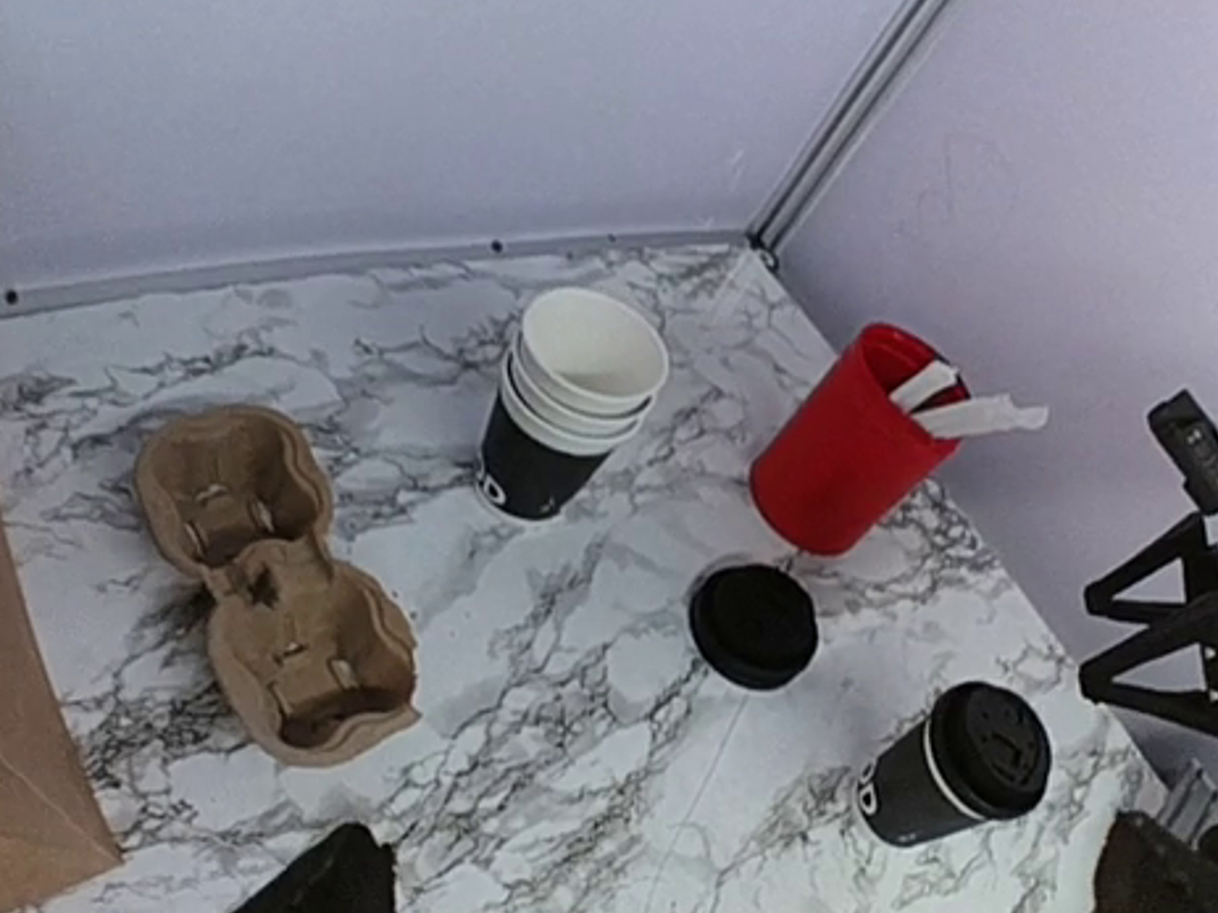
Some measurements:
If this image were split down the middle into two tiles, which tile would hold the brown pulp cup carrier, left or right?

left

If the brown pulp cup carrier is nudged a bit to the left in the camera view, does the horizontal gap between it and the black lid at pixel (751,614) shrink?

no

